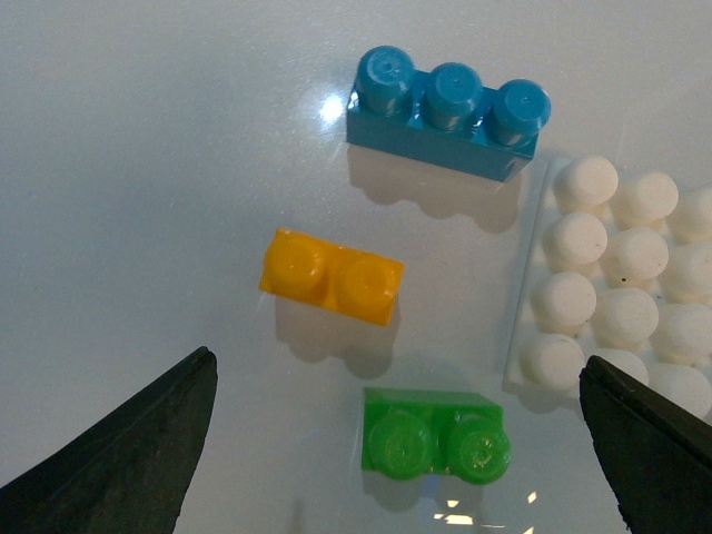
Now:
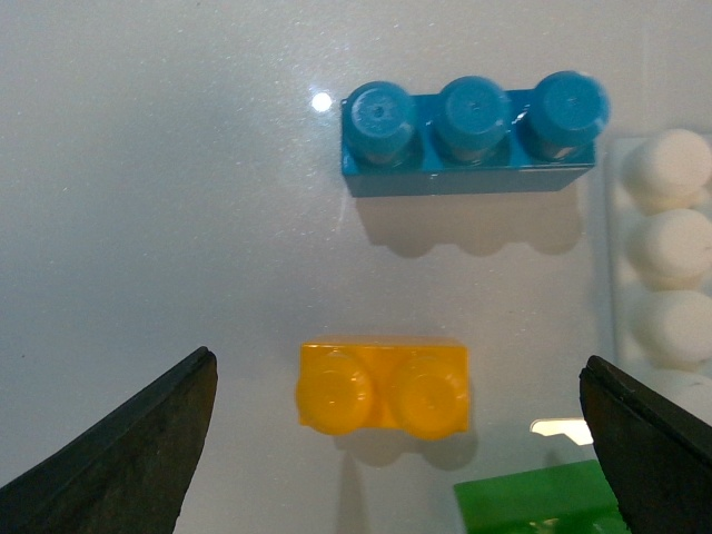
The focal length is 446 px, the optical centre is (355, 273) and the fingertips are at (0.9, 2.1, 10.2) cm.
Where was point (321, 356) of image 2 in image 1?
[292, 236]
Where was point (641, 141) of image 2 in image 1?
[574, 161]
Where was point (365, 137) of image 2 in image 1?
[372, 82]
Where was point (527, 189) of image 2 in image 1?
[481, 173]
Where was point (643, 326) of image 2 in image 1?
[540, 296]
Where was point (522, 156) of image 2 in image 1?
[483, 136]
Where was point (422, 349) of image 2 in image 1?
[369, 255]
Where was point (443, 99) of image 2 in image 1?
[435, 74]
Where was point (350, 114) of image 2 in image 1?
[366, 63]
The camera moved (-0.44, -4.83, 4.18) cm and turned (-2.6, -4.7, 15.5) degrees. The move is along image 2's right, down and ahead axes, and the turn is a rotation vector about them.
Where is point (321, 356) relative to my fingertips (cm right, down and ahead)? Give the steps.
Match in image 1: (292, 236)
Lens distortion: small
Corrected for the turn = (292, 236) rotated by (2.6, 4.7, -15.5) degrees = (318, 229)
Disparity in y = 229 − 356 = -127 px
Pixels from centre = 229 − 273 = -44 px
Depth = (focal length × move down − pixels from centre × move ahead) / disparity = (446 × (-4.83) − (-44) × 4.18) / (-127) = (-2154.18 − (-183.92)) / (-127) = -1970.26 / (-127) = 15.5 cm
Right of the camera = (x − centre x) × depth / focal length = (321 − 355) × 15.5 / 446 = -1.2 cm
Down from the camera = (y − centre y) × depth / focal length = (356 − 273) × 15.5 / 446 = 2.9 cm
From the fingertips = (right, down, depth) − fingertips = (-1.2, 2.9, 15.5) − (0.9, 2.1, 10.2) = (-2.1, 0.8, 5.3) cm
Between the fingers? no
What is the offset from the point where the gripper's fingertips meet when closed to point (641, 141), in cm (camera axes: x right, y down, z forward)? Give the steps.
Match in image 1: (574, 161)
Lens distortion: small
Corrected for the turn = (574, 161) rotated by (2.6, 4.7, -15.5) degrees = (581, 71)
Disparity in y = 71 − 141 = -70 px
Pixels from centre = 71 − 273 = -202 px
Depth = (focal length × move down − pixels from centre × move ahead) / disparity = (446 × (-4.83) − (-202) × 4.18) / (-70) = (-2154.18 − (-844.36)) / (-70) = -1309.82 / (-70) = 18.7 cm
Right of the camera ≈ 12.2 cm
Down from the camera ≈ -5.6 cm
From the fingertips = (right, down, depth) − fingertips = (12.2, -5.6, 18.7) − (0.9, 2.1, 10.2) = (11.3, -7.7, 8.5) cm
Between the fingers? no
